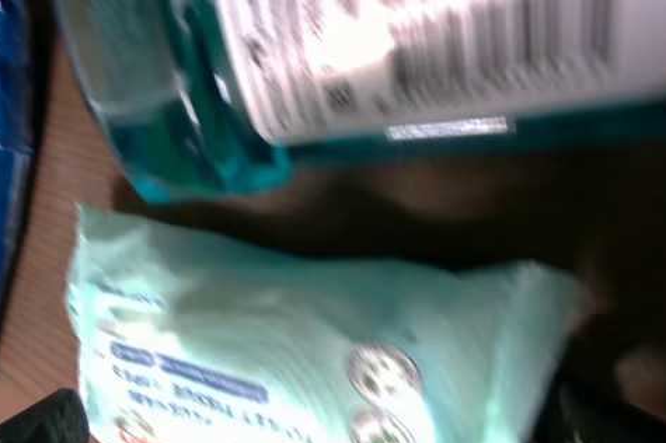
How far away is the bottle from the hand's fingertips (cm)?
=> 6.5 cm
How far are the gripper fingertips from the pale green soft packet (cm)?
=> 0.8 cm
